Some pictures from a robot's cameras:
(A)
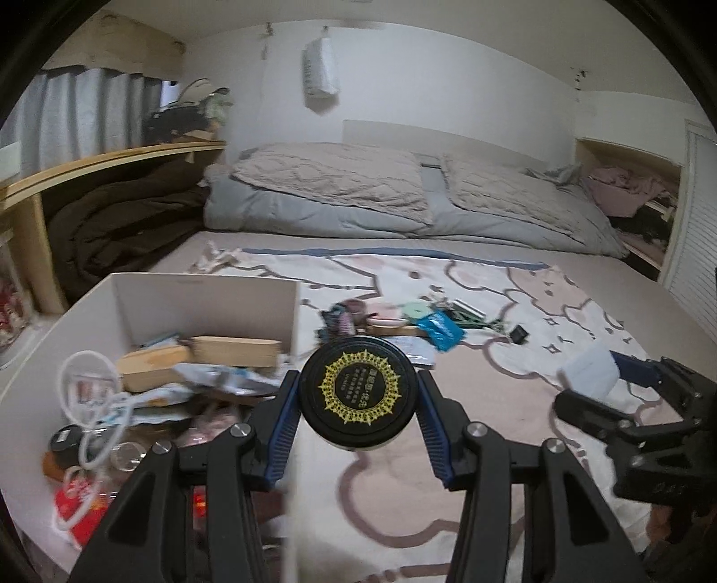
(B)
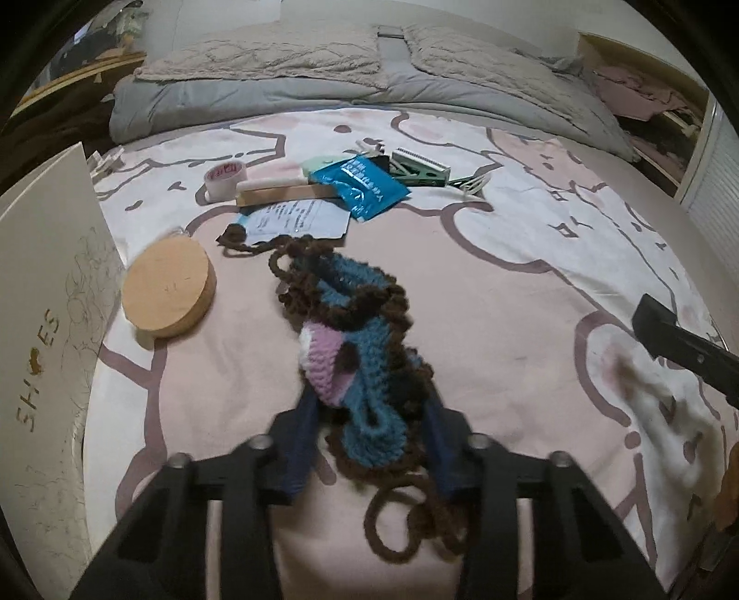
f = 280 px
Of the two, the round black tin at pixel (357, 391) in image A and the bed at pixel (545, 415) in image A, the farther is the bed.
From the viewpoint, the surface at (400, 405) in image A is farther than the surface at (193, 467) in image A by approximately 1.5 inches.
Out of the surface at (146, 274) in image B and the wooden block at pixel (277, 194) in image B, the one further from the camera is the wooden block at pixel (277, 194) in image B.
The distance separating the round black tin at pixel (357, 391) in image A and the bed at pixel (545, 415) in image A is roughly 11.9 inches.
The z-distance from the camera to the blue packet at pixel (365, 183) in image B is 8.5 inches.
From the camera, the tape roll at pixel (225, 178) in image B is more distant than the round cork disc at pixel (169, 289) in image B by 3.3 inches.
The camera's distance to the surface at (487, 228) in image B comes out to 8.4 inches.
